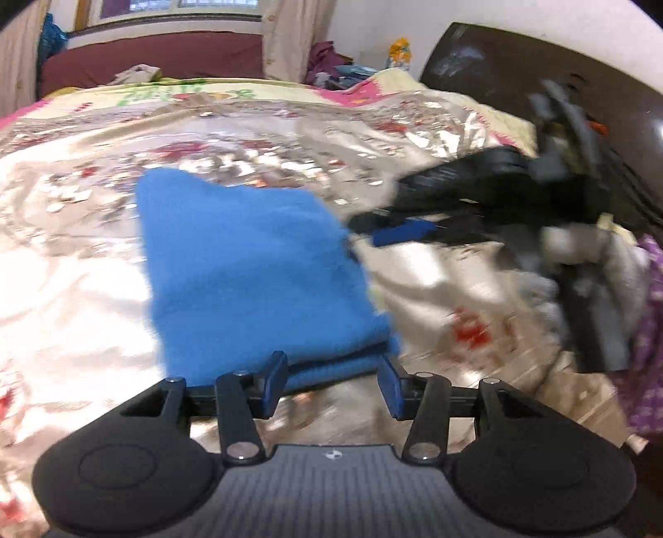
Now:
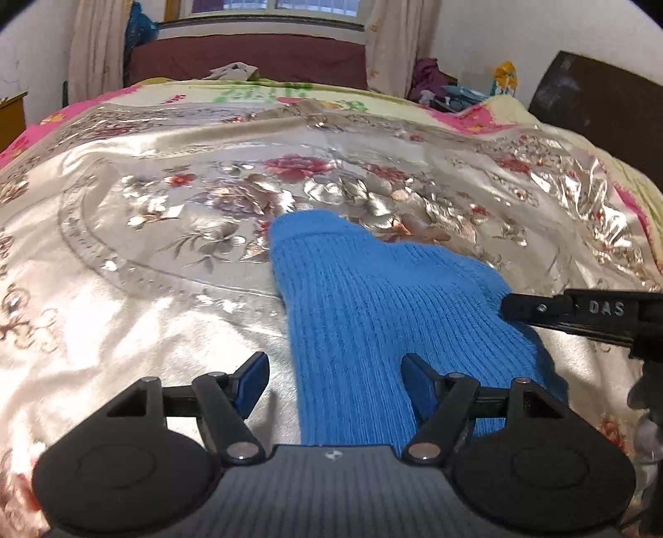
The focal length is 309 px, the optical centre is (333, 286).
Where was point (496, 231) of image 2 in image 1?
[350, 177]
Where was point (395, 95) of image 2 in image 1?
[290, 80]
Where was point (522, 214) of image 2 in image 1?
[384, 164]
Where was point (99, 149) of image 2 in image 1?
[19, 158]
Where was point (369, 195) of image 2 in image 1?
[235, 162]
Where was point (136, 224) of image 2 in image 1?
[56, 209]
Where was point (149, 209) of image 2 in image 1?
[65, 197]
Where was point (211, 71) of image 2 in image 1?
[115, 76]
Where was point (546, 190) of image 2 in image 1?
[420, 145]
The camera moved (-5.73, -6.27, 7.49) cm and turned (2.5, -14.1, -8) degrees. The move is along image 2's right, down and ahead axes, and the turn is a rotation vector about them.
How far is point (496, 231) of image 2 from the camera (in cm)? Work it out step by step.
In image 1: (350, 177)
Lens distortion: too large to triangulate
Depth ~ 36.3 cm
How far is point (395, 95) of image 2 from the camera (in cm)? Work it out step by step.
In image 1: (290, 80)
Lens distortion: too large to triangulate
Depth ~ 163.1 cm
